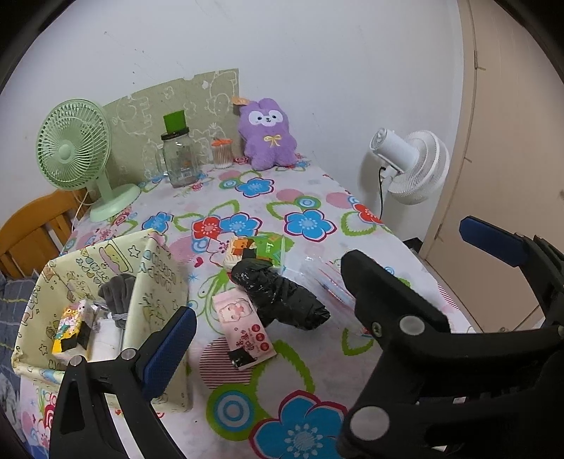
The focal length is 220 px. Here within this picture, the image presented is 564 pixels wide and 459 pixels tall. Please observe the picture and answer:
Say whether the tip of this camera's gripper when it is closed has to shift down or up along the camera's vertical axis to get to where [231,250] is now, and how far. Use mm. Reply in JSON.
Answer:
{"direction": "up", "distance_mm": 31}

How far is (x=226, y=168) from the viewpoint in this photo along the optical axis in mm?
551

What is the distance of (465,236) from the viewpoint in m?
0.114

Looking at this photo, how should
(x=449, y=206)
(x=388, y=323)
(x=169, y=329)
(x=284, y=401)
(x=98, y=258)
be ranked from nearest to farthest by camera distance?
(x=388, y=323)
(x=169, y=329)
(x=284, y=401)
(x=98, y=258)
(x=449, y=206)

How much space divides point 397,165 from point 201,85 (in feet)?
2.154

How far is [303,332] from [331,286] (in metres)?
0.059

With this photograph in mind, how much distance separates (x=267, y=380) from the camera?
0.172 meters

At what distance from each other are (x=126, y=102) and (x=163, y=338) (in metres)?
0.674

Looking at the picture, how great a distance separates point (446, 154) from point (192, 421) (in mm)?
845

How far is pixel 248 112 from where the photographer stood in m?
0.496

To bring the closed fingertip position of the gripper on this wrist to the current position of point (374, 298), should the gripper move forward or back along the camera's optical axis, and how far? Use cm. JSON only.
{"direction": "back", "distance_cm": 6.1}

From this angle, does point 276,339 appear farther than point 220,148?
No

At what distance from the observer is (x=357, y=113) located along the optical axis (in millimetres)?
637

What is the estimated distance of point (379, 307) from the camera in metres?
0.065

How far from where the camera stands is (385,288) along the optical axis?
0.217ft

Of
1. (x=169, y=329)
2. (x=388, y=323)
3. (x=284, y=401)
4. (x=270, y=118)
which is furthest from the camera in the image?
(x=270, y=118)

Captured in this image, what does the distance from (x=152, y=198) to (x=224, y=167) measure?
0.701ft

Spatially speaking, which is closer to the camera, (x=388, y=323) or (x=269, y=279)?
(x=388, y=323)

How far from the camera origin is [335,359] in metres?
0.186

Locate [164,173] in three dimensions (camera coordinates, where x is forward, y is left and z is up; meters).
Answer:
(0.573, 0.372, 0.227)

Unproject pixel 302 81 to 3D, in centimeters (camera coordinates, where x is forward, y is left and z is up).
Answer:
(52.4, -5.8, 50.6)

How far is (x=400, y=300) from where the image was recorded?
0.195 ft

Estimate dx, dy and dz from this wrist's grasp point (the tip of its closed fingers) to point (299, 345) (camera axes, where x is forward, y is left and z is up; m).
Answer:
(0.069, -0.015, -0.062)

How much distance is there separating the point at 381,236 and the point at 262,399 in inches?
11.01

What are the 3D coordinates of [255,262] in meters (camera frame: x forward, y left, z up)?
(0.227, 0.030, -0.016)

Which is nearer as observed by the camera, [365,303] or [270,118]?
[365,303]

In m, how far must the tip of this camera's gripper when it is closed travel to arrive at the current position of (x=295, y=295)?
0.085
